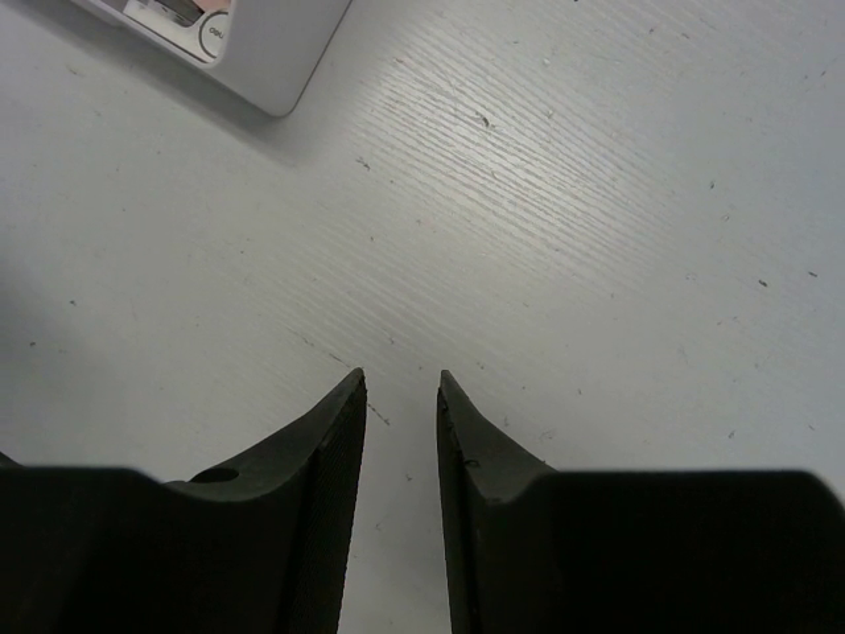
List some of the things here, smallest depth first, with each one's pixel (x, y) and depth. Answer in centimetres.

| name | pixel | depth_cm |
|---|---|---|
| white plastic bin | [266, 52] | 20.5 |
| white round object | [213, 31] | 22.4 |

